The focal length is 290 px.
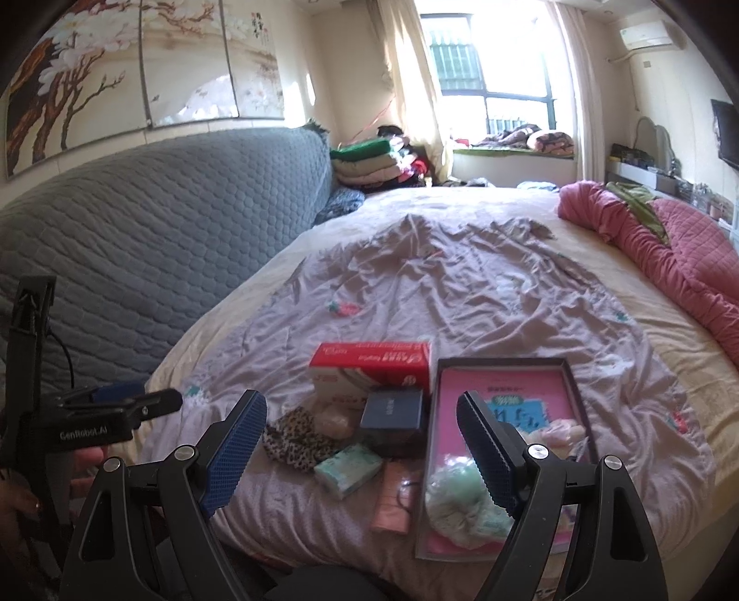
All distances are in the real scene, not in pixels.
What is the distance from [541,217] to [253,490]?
52.65 inches

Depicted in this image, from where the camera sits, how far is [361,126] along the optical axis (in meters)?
2.383

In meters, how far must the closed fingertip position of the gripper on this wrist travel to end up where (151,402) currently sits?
0.151

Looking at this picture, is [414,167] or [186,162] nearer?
[186,162]

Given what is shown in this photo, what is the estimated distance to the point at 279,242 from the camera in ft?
3.784

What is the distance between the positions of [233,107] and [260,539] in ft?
5.532

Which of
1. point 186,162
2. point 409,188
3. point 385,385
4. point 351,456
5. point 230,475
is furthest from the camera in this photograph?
point 409,188

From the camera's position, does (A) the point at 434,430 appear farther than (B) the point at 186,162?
No

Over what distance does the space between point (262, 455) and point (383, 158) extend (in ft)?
6.244

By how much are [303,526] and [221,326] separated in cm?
54.5

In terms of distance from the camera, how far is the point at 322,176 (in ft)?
5.026

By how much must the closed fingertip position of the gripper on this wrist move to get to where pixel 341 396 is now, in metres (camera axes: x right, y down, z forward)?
(-0.035, 0.083, 0.288)

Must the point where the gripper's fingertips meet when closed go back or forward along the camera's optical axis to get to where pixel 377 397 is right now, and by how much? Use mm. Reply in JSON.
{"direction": "forward", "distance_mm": 240}

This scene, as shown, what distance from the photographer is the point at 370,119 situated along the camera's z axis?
7.637 feet

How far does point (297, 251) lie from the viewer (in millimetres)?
1033

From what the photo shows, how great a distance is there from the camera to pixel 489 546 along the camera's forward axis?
0.684 feet

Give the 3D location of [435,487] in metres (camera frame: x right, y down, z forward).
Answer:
(0.080, 0.191, 0.271)

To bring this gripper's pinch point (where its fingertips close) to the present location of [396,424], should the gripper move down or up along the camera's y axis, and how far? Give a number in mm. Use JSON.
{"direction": "down", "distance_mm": 91}

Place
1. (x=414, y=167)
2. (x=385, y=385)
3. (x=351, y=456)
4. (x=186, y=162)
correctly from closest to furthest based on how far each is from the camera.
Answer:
(x=351, y=456) → (x=385, y=385) → (x=186, y=162) → (x=414, y=167)

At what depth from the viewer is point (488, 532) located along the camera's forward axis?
193mm

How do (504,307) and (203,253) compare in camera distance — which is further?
(203,253)

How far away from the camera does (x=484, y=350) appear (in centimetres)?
45.6

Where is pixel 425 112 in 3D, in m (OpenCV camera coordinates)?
(0.555, -1.860, 2.077)

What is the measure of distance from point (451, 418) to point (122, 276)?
2.482 feet

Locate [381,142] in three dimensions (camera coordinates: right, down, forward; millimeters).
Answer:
(119, -1196, 1697)

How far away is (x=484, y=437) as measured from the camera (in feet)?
0.273

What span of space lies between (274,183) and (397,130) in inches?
71.98
